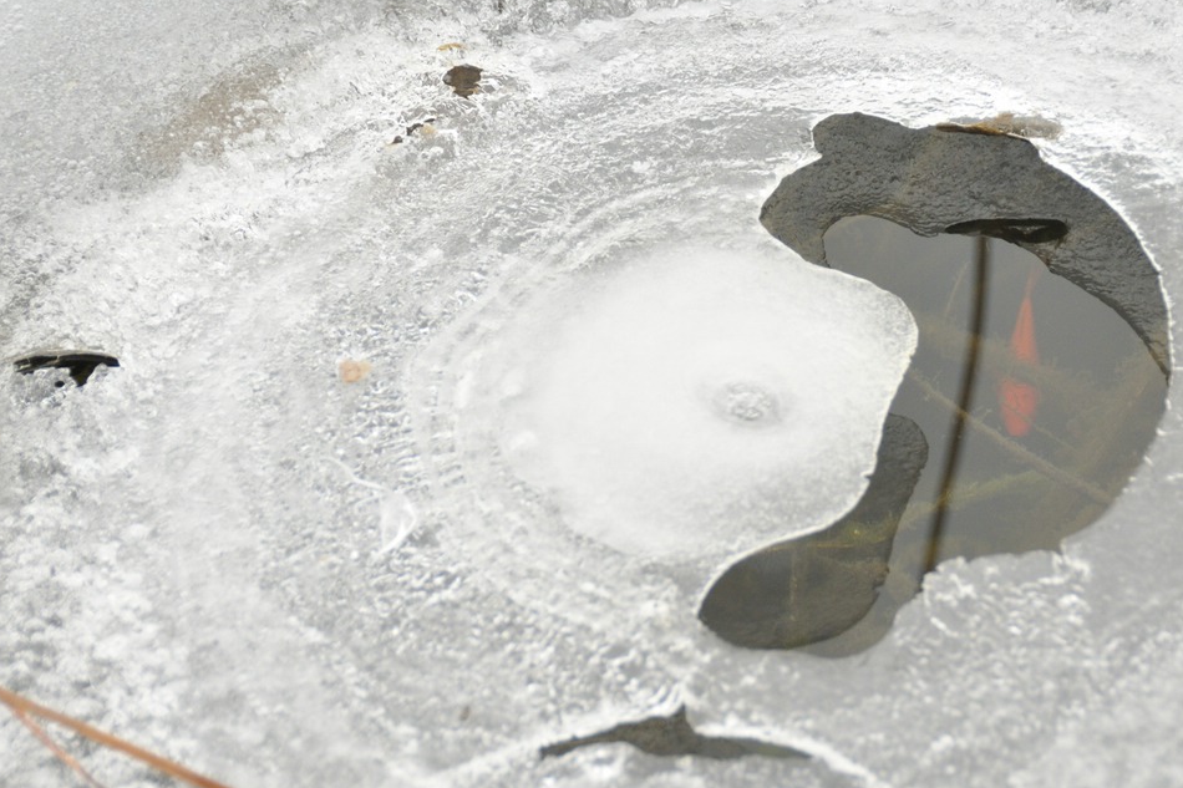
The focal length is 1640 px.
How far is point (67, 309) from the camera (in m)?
0.739
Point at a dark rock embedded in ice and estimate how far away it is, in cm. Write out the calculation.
Pixel: (965, 193)
Opposite edges: (801, 167), (1152, 264)
Apparent span = √((1152 − 801)² + (264 − 167)²) = 364 px
Physical span ≈ 17.0 cm
Depth = focal length × physical span / apparent span = 1640 × 17.0 / 364 = 76.6 cm
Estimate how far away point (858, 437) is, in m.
0.685
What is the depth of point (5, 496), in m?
0.679
